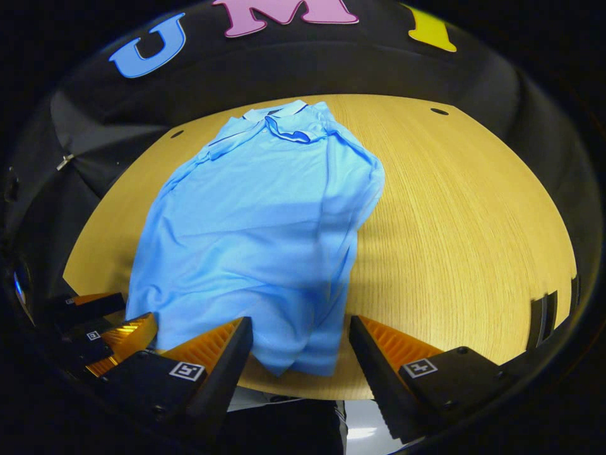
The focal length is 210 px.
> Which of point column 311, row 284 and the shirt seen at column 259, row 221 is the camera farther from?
the shirt seen at column 259, row 221
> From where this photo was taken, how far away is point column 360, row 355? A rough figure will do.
4 inches
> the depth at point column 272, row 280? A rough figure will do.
7 inches
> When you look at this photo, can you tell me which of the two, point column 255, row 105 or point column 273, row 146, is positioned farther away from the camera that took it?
point column 255, row 105
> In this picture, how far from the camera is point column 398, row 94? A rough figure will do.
19 inches
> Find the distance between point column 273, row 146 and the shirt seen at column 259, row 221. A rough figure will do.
7 inches
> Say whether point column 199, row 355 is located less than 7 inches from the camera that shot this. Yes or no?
yes
